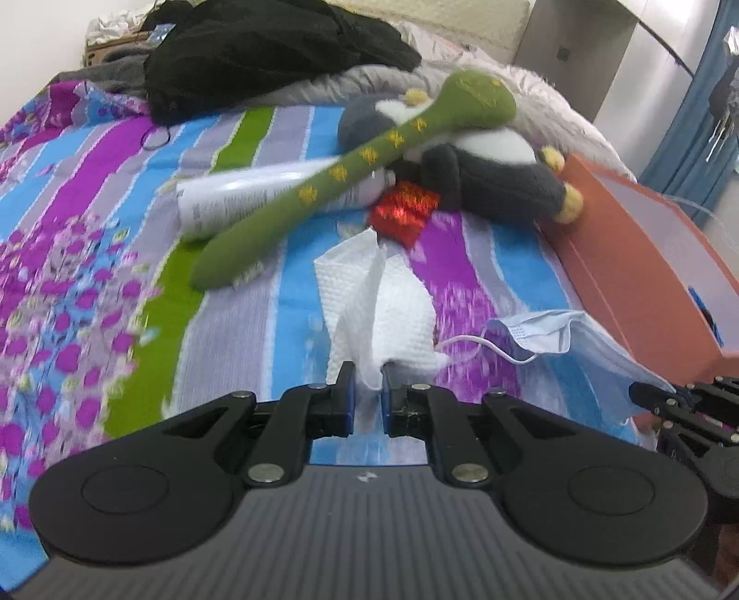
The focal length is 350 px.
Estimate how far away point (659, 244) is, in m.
0.483
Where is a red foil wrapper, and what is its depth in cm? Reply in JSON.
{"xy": [404, 209], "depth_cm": 37.1}
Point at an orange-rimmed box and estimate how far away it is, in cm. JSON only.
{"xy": [632, 255], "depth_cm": 28.1}
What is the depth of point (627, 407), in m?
0.208
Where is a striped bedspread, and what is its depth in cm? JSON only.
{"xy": [109, 345], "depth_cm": 19.3}
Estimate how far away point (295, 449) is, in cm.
6.8
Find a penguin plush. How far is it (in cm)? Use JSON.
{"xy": [488, 173], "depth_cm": 35.8}
